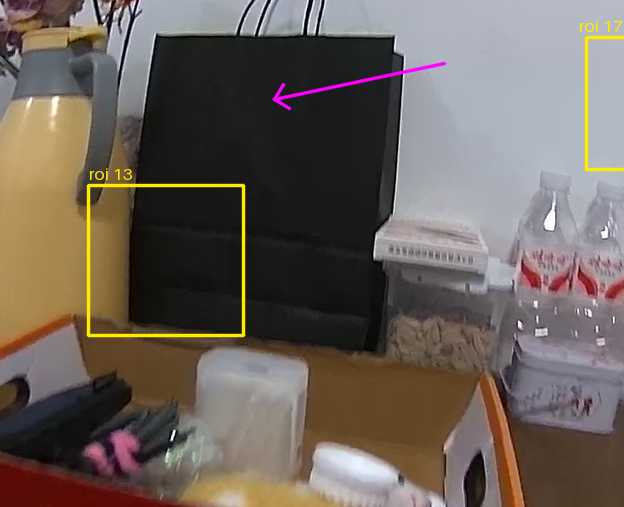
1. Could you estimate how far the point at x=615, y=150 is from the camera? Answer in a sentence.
It's roughly 61.8 centimeters from the lens.
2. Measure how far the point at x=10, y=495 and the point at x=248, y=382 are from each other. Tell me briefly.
Around 15.1 centimeters.
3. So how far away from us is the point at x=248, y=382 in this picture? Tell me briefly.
35.6 centimeters or so.
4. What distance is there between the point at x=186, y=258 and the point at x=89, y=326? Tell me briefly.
Just about 16.2 centimeters.
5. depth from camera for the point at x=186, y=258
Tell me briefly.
Maybe 62.3 centimeters.
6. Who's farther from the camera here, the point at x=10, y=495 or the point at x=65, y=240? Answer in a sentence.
My answer is the point at x=65, y=240.
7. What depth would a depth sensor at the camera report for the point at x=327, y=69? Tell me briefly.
Estimated at 56.8 centimeters.
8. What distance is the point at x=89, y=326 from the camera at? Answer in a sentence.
I'd say 47.8 centimeters.
